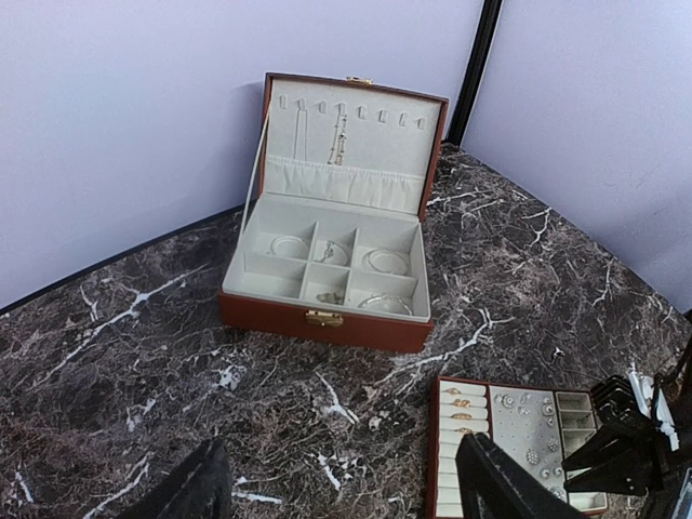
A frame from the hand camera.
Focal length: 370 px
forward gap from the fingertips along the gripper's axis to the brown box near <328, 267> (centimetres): 35
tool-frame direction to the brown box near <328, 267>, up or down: down
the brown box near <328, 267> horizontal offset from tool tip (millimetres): 16 to the left
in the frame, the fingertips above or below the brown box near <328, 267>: below
